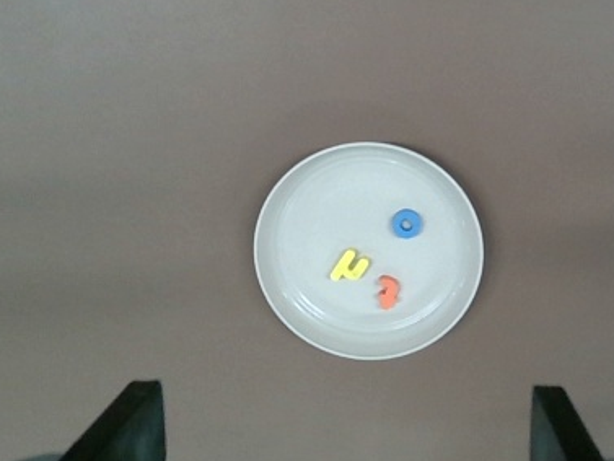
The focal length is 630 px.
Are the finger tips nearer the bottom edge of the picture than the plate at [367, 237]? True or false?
True
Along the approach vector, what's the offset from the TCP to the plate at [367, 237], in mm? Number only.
395
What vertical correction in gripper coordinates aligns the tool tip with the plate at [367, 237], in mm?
45 down
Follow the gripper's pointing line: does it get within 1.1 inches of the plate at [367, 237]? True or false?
False
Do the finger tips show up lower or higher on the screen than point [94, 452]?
Higher
